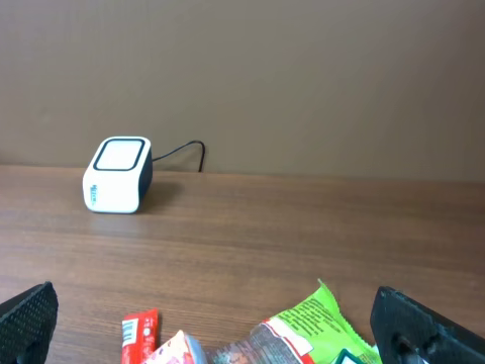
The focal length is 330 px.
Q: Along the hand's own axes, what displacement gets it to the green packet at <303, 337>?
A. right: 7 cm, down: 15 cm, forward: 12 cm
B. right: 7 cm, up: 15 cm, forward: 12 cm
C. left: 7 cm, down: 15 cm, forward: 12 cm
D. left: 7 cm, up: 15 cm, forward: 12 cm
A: A
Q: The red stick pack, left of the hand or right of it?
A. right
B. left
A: B
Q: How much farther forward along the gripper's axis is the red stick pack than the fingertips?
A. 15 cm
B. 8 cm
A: A
